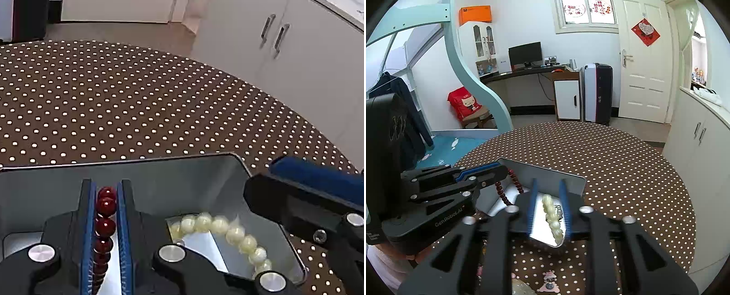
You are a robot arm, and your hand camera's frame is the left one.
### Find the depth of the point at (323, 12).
34.5 inches

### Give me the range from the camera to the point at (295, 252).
6.3 inches

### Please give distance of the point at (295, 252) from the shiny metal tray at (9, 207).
6.2 inches

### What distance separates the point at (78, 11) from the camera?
77.2 inches

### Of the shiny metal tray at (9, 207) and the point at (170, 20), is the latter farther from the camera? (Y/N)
Y

